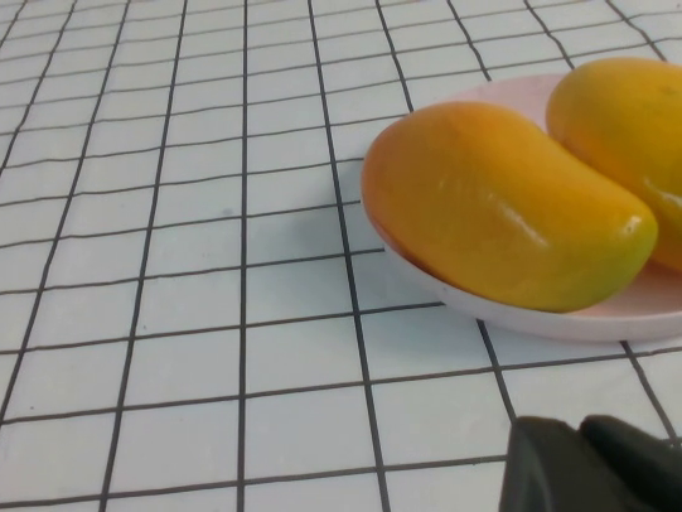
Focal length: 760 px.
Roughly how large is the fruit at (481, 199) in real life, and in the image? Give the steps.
True size ≈ 11.7 cm
Endpoints: (384, 129), (612, 293)
Size in pixels = √((612 - 384)² + (293 - 129)²) = 281 px
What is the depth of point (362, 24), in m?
0.55
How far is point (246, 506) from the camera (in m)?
0.27
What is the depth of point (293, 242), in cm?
37.0
